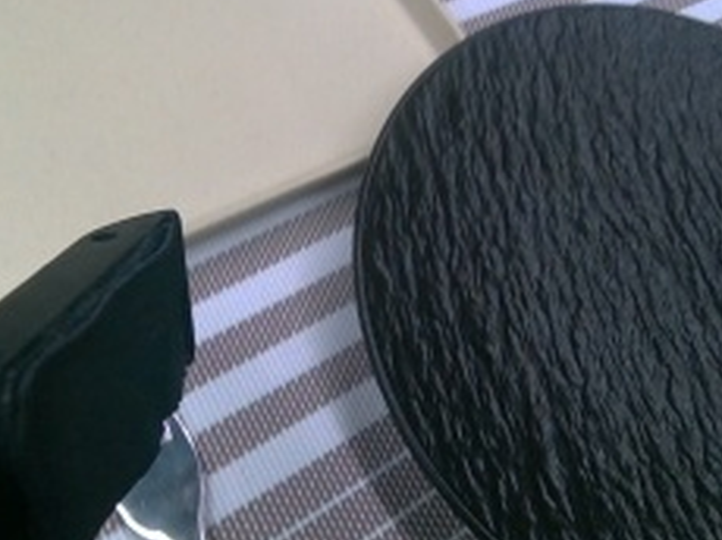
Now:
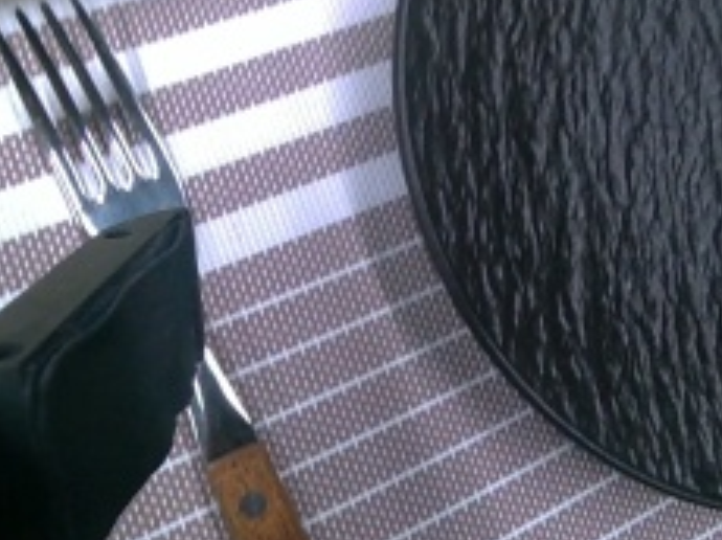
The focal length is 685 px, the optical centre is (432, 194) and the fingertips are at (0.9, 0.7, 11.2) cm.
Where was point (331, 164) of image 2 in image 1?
[320, 399]
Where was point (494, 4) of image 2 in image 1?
[432, 240]
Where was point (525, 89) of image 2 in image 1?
[472, 302]
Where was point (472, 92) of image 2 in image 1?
[427, 313]
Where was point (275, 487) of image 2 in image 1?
out of view
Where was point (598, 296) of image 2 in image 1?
[575, 470]
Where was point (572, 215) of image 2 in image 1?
[536, 401]
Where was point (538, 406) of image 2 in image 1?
out of view
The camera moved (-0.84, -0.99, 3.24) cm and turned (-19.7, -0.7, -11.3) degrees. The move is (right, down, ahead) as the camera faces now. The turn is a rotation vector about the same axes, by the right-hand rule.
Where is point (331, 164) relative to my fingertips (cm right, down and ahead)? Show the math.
In image 1: (320, 399)
Lens distortion: small
Without the rotation = (320, 399) rotated by (19.7, 0.7, 11.3) degrees = (319, 135)
Parallax in y = 135 − 164 = -29 px
Pixels from centre = 135 − 194 = -59 px
Depth = (focal length × move down − pixels from centre × move ahead) ÷ parallax = (685 × (-0.99) − (-59) × 3.24) ÷ (-29) = (-678.15 − (-191.16)) ÷ (-29) = -486.99 ÷ (-29) = 16.8 cm
Right of the camera = (x − centre x) × depth ÷ focal length = (331 − 432) × 16.8 ÷ 685 = -2.5 cm
Down from the camera = (y − centre y) × depth ÷ focal length = (164 − 194) × 16.8 ÷ 685 = -0.7 cm
Offset = (right, down, depth) − fingertips = (-2.5, -0.7, 16.8) − (0.9, 0.7, 11.2) = (-3.4, -1.4, 5.6) cm
Would the fingertips close on that exact spot? no
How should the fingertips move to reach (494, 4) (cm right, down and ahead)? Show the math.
In image 1: (432, 240)
Lens distortion: small
Without the rotation = (432, 240) rotated by (19.7, 0.7, 11.3) degrees = (455, 1)
Parallax in x = 455 − 494 = -39 px
Pixels from centre = 455 − 432 = 23 px
Depth = (focal length × move right − pixels from centre × move ahead) ÷ parallax = (685 × (-0.84) − 23 × 3.24) ÷ (-39) = (-575.4 − 74.52) ÷ (-39) = -649.92 ÷ (-39) = 16.7 cm
Right of the camera = (x − centre x) × depth ÷ focal length = (494 − 432) × 16.7 ÷ 685 = 1.5 cm
Down from the camera = (y − centre y) × depth ÷ focal length = (4 − 194) × 16.7 ÷ 685 = -4.6 cm
Offset = (right, down, depth) − fingertips = (1.5, -4.6, 16.7) − (0.9, 0.7, 11.2) = (0.6, -5.3, 5.5) cm
Would the fingertips close on that exact spot? no
